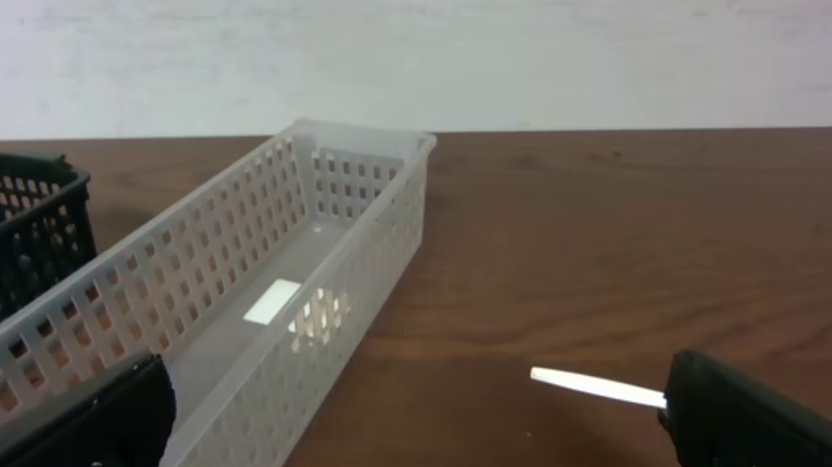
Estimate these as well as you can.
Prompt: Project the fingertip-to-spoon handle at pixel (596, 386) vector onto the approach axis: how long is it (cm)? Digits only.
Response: 16.1

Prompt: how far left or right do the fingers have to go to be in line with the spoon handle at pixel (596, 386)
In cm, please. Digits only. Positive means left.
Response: -10.7

